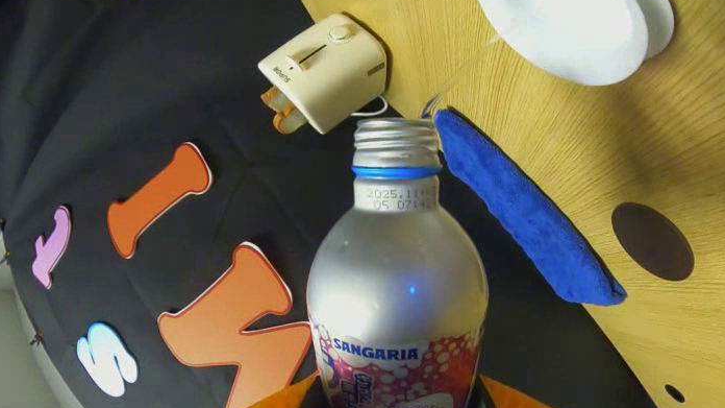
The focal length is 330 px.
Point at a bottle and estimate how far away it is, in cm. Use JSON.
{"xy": [396, 293], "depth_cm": 9.2}
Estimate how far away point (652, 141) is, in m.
0.18
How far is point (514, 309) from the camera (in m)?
0.56
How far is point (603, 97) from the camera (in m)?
0.19
